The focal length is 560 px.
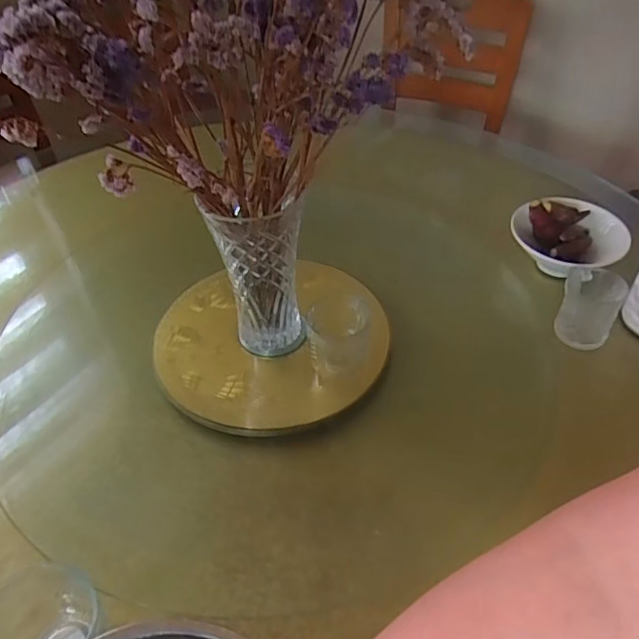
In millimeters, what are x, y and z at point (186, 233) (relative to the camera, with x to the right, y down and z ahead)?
(-265, -170, 1127)

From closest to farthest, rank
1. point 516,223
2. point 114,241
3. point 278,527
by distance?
point 278,527
point 516,223
point 114,241

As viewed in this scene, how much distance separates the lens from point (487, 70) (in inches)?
66.32

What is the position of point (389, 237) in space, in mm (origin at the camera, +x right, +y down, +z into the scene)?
(121, -141, 966)

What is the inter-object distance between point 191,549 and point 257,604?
0.317 ft

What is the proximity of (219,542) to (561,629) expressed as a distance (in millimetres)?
421

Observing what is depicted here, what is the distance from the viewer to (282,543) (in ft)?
1.996

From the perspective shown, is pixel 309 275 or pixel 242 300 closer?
pixel 242 300

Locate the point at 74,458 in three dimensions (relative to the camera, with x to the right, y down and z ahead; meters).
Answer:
(-0.297, 0.170, 0.688)

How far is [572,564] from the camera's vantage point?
0.907 ft

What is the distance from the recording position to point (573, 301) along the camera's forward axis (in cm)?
76.0

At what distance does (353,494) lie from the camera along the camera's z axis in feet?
2.126

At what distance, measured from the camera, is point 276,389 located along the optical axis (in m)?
0.735

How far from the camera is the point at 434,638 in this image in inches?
11.72

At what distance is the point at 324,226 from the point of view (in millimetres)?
939

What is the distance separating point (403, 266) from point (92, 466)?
22.48 inches

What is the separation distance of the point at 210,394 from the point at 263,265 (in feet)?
0.620

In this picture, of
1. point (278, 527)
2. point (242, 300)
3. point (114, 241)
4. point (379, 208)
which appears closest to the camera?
point (278, 527)

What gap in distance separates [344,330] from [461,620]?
0.483 meters

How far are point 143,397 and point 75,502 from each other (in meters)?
0.183

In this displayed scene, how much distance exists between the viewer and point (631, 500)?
0.881ft

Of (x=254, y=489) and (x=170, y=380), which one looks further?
(x=170, y=380)

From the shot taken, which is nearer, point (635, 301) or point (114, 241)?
point (635, 301)
